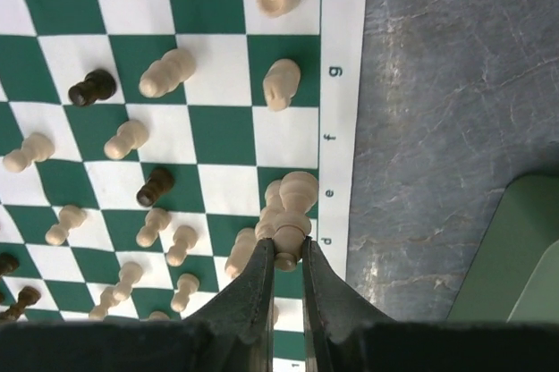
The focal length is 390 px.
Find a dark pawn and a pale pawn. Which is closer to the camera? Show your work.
Dark pawn: pixel (97, 88), depth ~ 20.2 cm
Pale pawn: pixel (36, 150), depth ~ 23.0 cm
Compare the depths: 20.2 < 23.0
Closer: dark pawn
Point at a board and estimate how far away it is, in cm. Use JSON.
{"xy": [12, 41], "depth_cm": 20.6}
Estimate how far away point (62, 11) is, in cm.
19.5
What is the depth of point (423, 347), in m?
0.033
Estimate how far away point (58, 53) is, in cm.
20.7
